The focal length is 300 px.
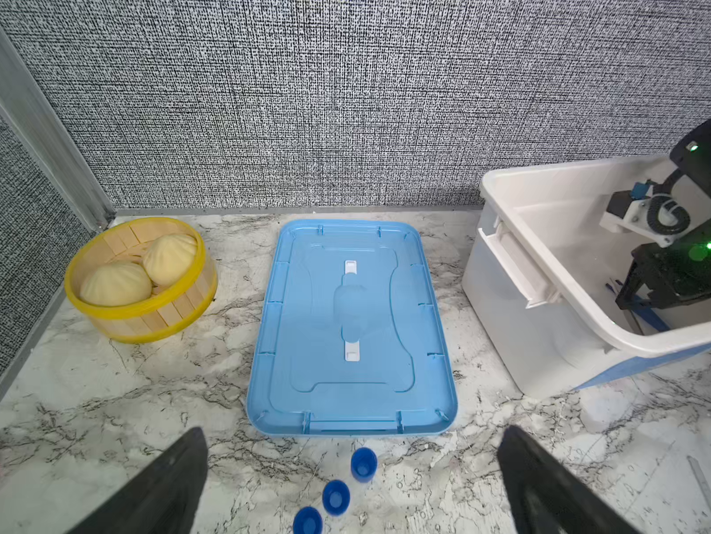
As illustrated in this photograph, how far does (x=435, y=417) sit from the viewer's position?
345 mm

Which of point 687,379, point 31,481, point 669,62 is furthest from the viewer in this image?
point 669,62

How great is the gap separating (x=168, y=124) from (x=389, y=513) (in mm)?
598

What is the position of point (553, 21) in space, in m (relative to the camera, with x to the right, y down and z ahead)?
(0.291, -0.339, 0.450)

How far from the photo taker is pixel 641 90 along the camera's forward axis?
0.530 meters

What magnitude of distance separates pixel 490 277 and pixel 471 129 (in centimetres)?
30.2

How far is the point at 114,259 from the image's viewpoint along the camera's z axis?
430 millimetres

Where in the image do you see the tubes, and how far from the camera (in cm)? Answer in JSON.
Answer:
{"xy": [336, 498], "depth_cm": 16.7}

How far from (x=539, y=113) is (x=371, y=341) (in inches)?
19.20

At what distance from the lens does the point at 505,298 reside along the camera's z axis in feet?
1.174

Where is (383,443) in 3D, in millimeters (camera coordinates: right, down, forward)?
(31, 183, 327)

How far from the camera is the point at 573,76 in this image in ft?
1.661

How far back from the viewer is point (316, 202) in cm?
61.5

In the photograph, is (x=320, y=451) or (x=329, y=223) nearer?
(x=320, y=451)

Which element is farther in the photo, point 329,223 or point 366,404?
point 329,223

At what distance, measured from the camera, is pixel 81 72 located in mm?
430

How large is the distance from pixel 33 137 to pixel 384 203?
582 mm

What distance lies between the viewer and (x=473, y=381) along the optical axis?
1.242 ft
